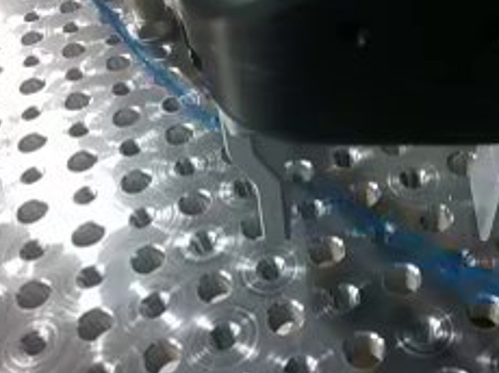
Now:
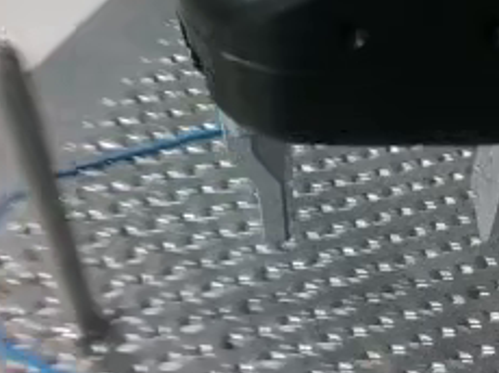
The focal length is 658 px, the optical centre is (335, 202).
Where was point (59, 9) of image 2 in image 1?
out of view
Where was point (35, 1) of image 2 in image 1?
out of view
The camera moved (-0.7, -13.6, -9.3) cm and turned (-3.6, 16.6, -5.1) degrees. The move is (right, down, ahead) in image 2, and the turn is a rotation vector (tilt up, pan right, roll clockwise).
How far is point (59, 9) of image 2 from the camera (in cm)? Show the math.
Match in image 1: out of view, so can't triangulate
Depth by eye ≈ 41.1 cm
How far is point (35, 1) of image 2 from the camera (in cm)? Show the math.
Match in image 1: out of view, so can't triangulate
Depth by eye ≈ 40.9 cm
